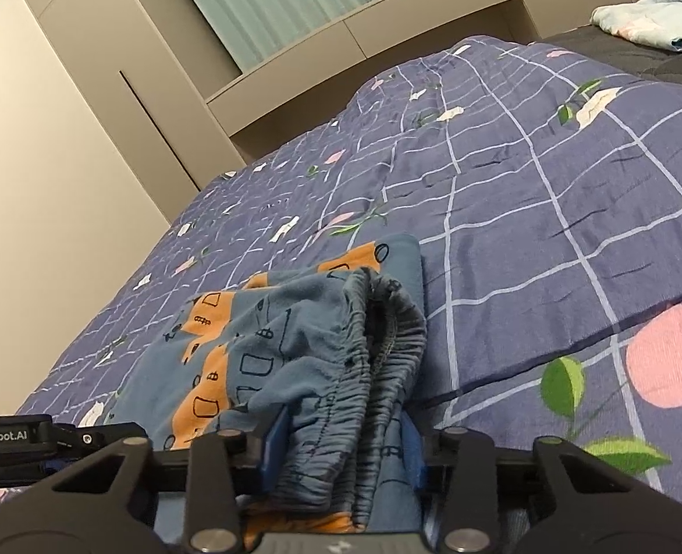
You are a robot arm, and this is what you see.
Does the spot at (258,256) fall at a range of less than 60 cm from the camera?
Yes

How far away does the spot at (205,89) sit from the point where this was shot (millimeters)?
Roughly 1797 mm

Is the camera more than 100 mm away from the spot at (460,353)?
Yes

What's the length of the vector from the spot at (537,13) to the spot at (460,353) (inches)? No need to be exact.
Roughly 68 in

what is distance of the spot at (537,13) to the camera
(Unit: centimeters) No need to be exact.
Roughly 133 cm

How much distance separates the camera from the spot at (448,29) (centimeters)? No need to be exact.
Roughly 152 cm

